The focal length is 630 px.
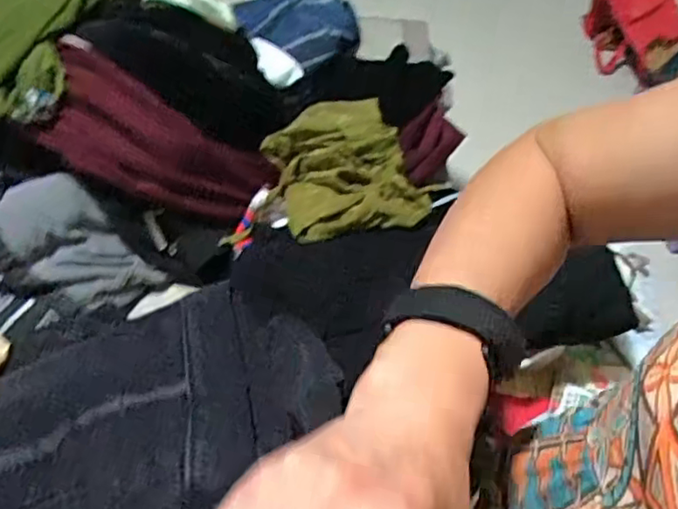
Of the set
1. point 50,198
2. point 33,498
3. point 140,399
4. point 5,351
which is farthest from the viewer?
point 50,198

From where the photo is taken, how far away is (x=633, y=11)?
212.1cm

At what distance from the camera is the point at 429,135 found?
3.082ft

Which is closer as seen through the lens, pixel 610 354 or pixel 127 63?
pixel 127 63

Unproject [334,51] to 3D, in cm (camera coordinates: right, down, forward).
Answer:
(-0.8, -33.7, 105.0)

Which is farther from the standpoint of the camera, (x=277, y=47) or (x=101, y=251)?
(x=277, y=47)

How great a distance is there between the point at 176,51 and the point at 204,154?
0.521 feet

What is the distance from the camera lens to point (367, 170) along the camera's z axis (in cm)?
81.1

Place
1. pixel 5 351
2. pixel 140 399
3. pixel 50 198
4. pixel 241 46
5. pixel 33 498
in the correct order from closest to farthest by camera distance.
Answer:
1. pixel 33 498
2. pixel 140 399
3. pixel 5 351
4. pixel 50 198
5. pixel 241 46

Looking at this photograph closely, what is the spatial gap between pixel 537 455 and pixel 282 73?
2.752 feet

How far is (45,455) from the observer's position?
25.6 cm

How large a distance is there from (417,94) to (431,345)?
911 millimetres

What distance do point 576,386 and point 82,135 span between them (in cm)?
72.9

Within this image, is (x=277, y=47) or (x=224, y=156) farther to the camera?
(x=277, y=47)

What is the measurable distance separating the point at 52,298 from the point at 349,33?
662 millimetres

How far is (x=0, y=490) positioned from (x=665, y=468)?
0.802ft

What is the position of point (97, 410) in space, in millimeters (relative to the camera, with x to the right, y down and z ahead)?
(-102, 66, 268)

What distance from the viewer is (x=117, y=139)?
761mm

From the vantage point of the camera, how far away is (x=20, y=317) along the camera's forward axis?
0.759 metres

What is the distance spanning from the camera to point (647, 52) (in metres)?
1.786

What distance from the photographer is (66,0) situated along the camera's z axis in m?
0.773

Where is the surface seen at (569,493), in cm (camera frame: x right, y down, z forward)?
(9.7, 10.0, 26.5)

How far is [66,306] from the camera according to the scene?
0.775m
